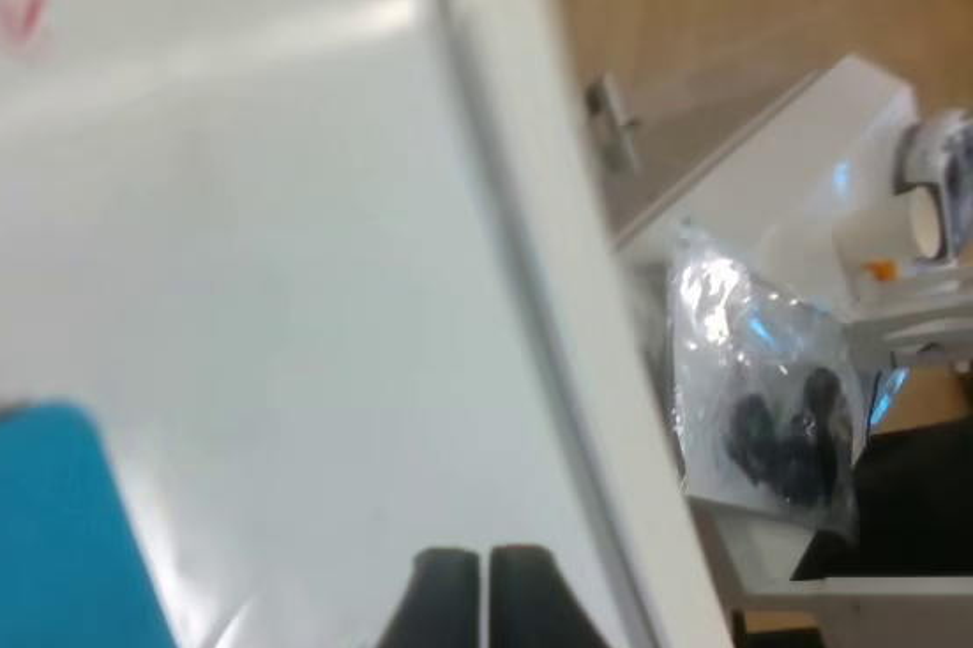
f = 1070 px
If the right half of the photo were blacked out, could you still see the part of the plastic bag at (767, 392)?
No
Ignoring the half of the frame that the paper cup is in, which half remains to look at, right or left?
Left
